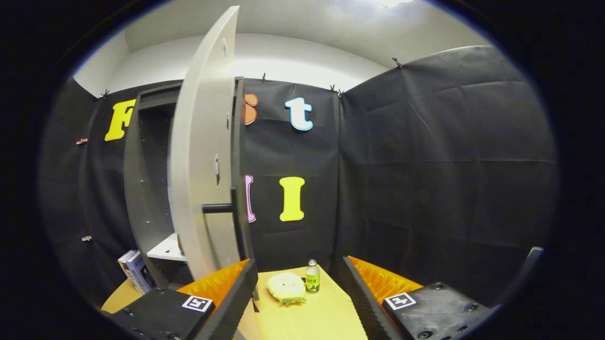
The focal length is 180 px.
How far is the cabinet at [151, 189] from me, looking through this camera? Give it in inches. Format: JSON
Answer: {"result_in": 19.4}
What's the depth of the small bottle at [312, 276] in this frame? Give it in inches. Format: JSON
Answer: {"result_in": 25.7}
The spot at pixel [160, 194]: less than 50 in from camera? Format: JSON
Answer: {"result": true}
Depth ordering question: the spot at pixel [378, 82] in front of the spot at pixel [409, 160] relative to the camera? Format: JSON
Answer: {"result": false}
